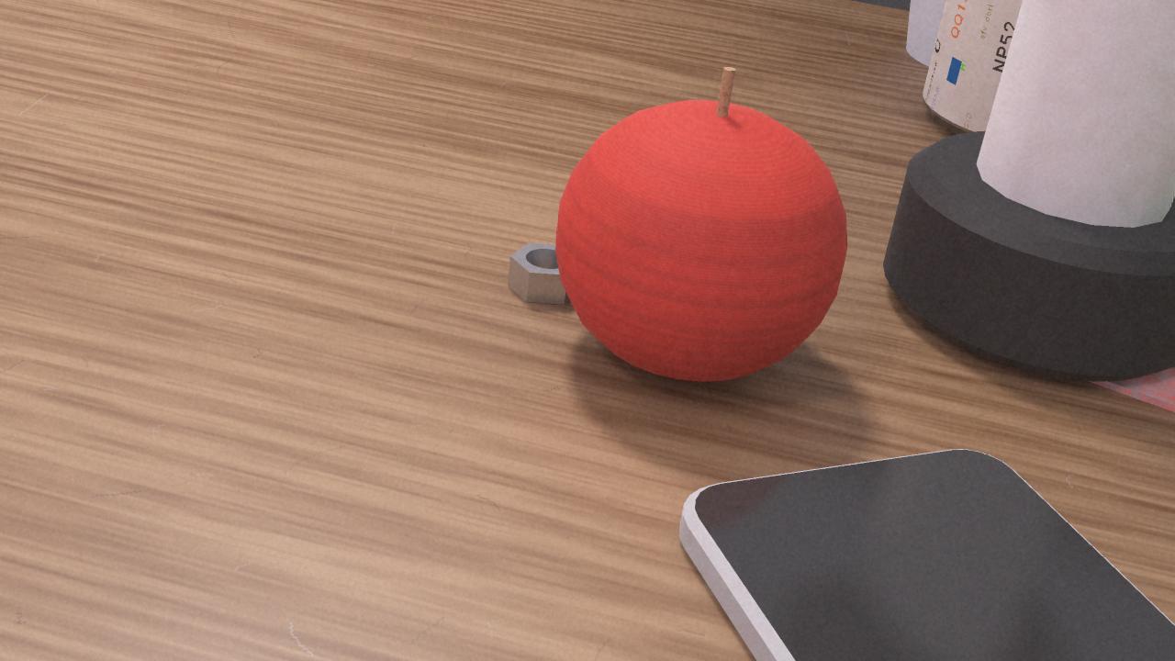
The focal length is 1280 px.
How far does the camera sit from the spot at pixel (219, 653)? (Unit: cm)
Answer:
around 20.5 centimetres
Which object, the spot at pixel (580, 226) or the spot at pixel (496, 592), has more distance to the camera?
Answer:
the spot at pixel (580, 226)
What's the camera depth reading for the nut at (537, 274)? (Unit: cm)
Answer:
around 31.1 centimetres
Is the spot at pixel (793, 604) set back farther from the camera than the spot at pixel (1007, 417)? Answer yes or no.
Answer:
no
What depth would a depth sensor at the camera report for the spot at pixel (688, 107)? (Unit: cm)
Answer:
around 27.6 centimetres
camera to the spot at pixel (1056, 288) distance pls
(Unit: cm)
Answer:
around 29.4 centimetres
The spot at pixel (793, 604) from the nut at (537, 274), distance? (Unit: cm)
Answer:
around 12.1 centimetres
